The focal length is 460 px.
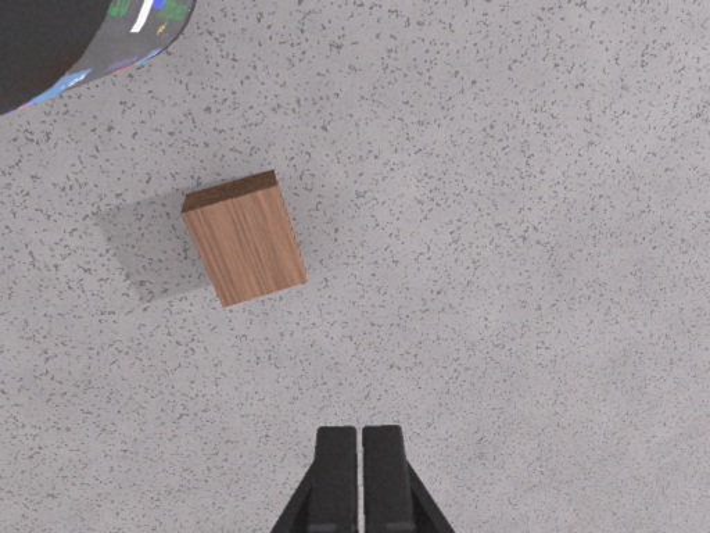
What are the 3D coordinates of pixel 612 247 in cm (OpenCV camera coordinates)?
(14.3, -1.0, 25.3)

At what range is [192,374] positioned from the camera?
0.230 meters

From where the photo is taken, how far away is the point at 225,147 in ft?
0.603

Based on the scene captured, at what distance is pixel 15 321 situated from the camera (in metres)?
0.198

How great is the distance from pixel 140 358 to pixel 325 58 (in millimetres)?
161

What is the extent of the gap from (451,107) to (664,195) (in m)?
0.136

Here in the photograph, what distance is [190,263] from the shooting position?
0.666ft

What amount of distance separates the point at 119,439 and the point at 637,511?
1.375ft

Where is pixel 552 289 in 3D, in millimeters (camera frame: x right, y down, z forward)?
(111, 13, 257)

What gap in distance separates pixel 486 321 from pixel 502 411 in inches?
3.05

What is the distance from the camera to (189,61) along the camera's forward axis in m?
0.167

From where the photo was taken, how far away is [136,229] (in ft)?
0.627

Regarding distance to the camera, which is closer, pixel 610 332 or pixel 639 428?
pixel 610 332

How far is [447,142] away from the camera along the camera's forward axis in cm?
20.3

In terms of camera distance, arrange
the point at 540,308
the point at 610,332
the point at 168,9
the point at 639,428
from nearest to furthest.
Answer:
the point at 168,9 < the point at 540,308 < the point at 610,332 < the point at 639,428

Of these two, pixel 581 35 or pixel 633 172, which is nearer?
pixel 581 35

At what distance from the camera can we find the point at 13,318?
0.197 metres
